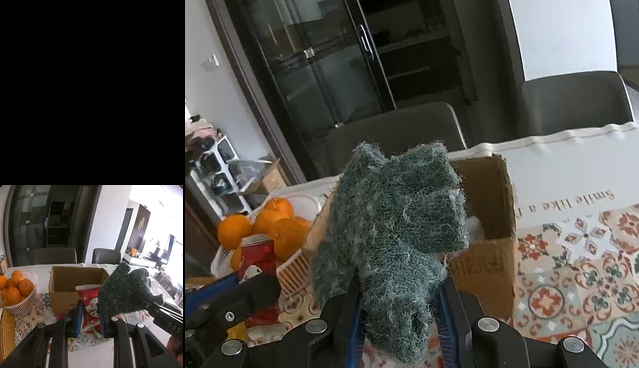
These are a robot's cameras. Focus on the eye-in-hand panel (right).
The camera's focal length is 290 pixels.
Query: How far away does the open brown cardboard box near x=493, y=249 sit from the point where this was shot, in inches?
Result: 9 in
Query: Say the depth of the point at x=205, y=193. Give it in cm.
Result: 165 cm
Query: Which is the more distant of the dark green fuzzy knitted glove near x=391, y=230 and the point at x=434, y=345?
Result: the point at x=434, y=345
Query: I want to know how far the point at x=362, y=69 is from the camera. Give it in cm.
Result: 149 cm
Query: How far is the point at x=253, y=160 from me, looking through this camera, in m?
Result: 1.63 m
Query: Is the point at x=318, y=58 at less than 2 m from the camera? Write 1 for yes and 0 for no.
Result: 1
